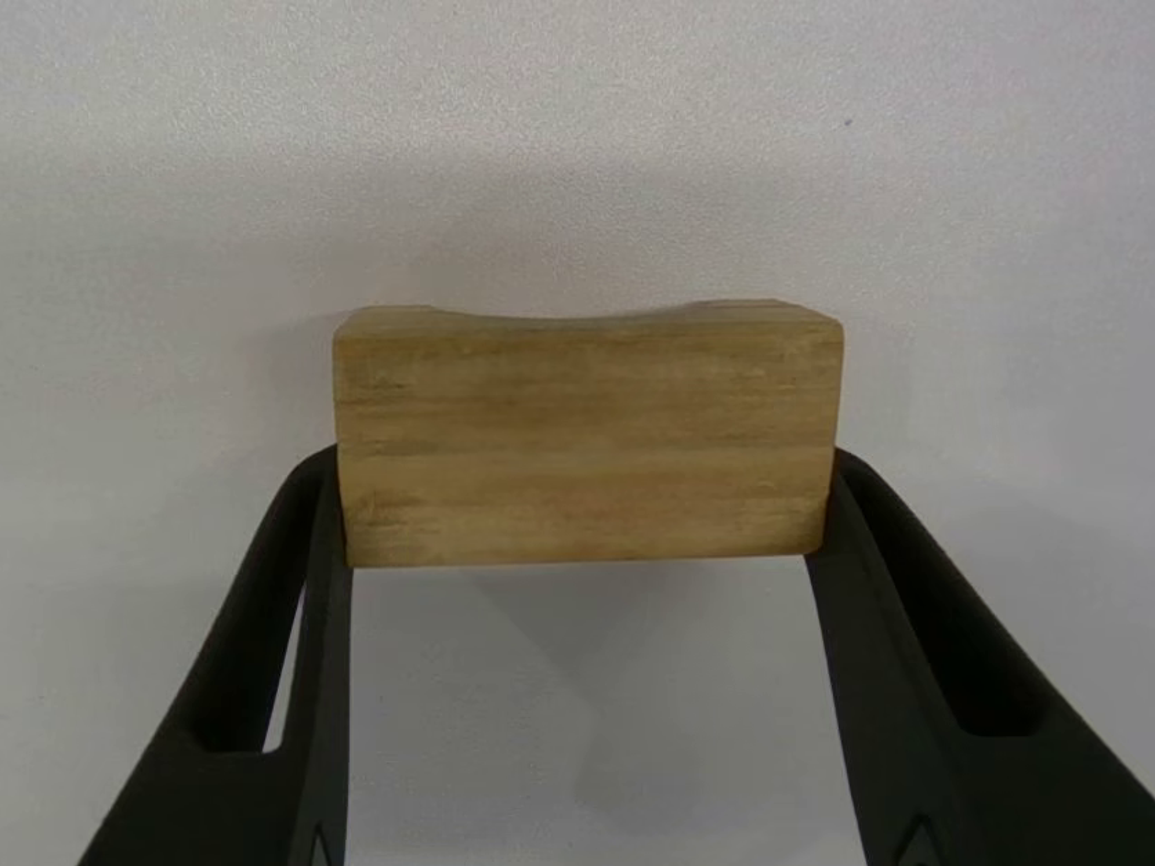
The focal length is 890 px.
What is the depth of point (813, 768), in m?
0.154
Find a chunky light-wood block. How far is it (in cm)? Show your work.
Pixel: (579, 437)
Endpoints: (337, 437), (834, 429)
Size in pixels = sqrt((834 - 337)**2 + (437 - 429)**2) = 497 px
Actual size ~ 6.2 cm
Depth = focal length * actual size / size in pixels = 890 * 6.2 / 497 = 11.1 cm
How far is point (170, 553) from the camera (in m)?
0.133
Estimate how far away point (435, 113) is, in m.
0.116
